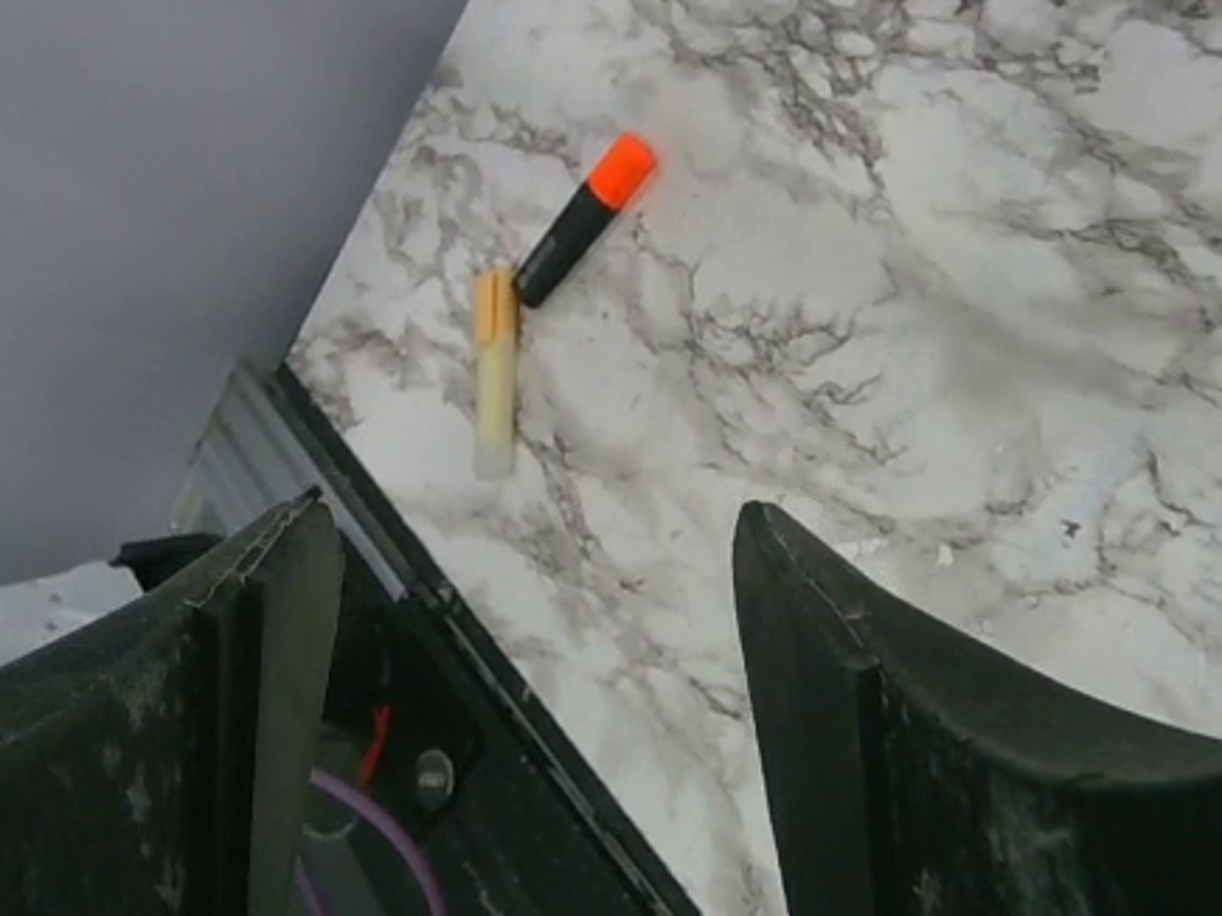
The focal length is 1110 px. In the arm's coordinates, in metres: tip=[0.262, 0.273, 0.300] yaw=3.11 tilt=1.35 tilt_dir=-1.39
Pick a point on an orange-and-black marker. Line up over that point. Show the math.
Orange-and-black marker: at (630, 161)
Spot straight below the gripper: (1183, 698)
Offset right in the image ~ -0.197 m
Offset up in the image ~ 0.279 m
Image right, in the arm's axes = (cos(yaw), sin(yaw)) = (cos(3.11), sin(3.11)) = (-1.000, 0.032)
Image up, in the arm's axes = (-sin(yaw), cos(yaw)) = (-0.032, -1.000)
Move = offset right * image right + offset up * image up = -0.197 * (-1.000, 0.032) + 0.279 * (-0.032, -1.000) = (0.188, -0.285) m
New position = tip + move = (0.262, 0.273) + (0.188, -0.285) = (0.450, -0.012) m
Distance to move = sqrt(0.188**2 + (-0.285)**2) = 0.341 m
Lined up before the move (within 0.02 m)? 0.341 >= 0.02, so no
